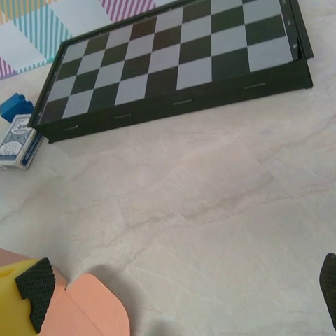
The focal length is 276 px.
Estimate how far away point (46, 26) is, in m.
0.50
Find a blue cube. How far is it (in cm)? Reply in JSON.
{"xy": [13, 107], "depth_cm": 43.3}
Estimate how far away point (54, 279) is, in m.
0.09
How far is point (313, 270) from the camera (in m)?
0.21
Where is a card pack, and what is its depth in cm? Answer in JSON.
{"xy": [17, 145], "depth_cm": 39.6}
